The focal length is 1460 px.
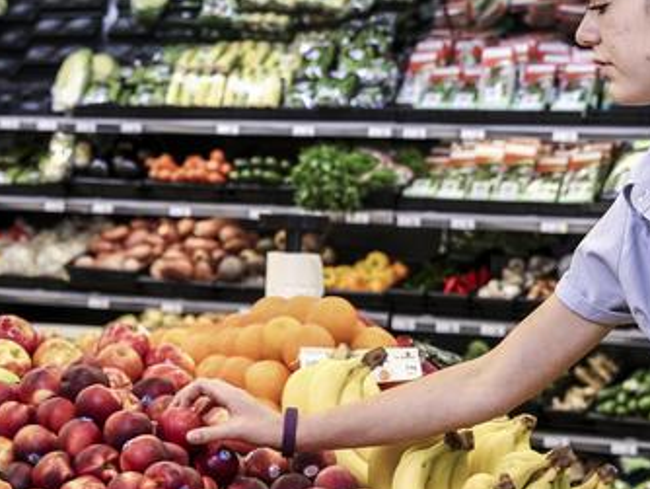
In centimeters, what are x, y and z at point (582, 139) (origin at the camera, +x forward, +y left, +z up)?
(564, -100, 41)

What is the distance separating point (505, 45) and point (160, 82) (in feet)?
5.14

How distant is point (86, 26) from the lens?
23.5 feet

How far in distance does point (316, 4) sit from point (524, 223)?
1685 millimetres

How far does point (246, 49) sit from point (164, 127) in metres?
0.64

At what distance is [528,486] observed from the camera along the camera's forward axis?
2.42 m

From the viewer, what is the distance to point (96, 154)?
683cm

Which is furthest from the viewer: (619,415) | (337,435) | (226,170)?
(226,170)

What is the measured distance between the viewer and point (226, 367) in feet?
10.1

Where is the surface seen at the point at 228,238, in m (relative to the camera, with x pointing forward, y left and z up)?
(6.37, 0.42, 0.02)

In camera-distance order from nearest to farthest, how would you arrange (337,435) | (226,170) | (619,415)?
1. (337,435)
2. (619,415)
3. (226,170)

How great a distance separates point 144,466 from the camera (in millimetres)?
2271

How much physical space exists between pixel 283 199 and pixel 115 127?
83 cm

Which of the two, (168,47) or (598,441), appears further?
(168,47)

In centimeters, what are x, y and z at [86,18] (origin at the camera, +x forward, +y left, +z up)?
(721, 116, 110)

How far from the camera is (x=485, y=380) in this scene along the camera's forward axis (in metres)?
2.21

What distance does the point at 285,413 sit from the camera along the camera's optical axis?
2366 mm

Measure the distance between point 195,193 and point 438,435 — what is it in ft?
12.6

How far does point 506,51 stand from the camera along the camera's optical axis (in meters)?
6.07

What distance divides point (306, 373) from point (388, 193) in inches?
117

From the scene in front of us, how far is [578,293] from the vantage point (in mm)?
2127

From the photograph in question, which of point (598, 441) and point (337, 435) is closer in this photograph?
point (337, 435)

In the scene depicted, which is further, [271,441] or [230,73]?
[230,73]
